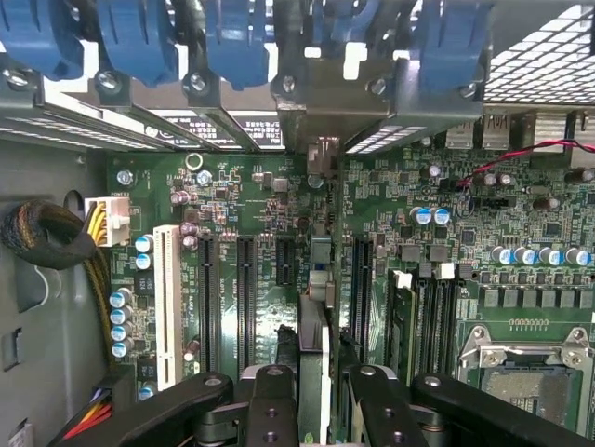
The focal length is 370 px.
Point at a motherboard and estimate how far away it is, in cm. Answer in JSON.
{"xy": [437, 272], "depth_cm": 18.9}
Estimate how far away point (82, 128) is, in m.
0.115
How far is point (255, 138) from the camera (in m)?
0.149
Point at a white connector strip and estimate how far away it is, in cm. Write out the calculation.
Position in the image: (165, 235)
Edge pixels: (156, 308), (182, 307)
Span in the image = √((182 - 156)² + (308 - 307)²) = 26 px
True span ≈ 1.3 cm
Depth = focal length × true span / span in the image = 370 × 1.3 / 26 = 18.5 cm
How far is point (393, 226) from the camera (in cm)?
19.6
